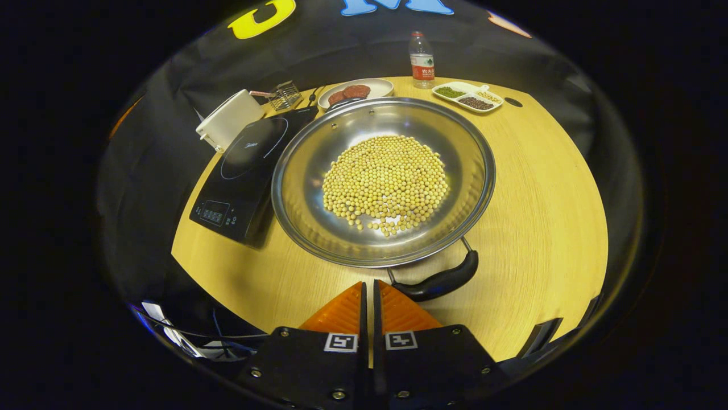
1. What's the distance to the point at column 416, row 229 from the camera position?
Its depth is about 20.3 centimetres.
2. Please identify which of the point at column 417, row 82 and the point at column 249, row 306 is nearest the camera.
It looks like the point at column 249, row 306 is nearer.
3. Say the depth of the point at column 344, row 328.
About 7.9 centimetres.
4. Please estimate how far the point at column 344, row 328 lies from the point at column 254, row 280.
I get 23.6 centimetres.
5. What's the range from the camera to the point at column 506, row 233?
It's about 18.2 centimetres away.
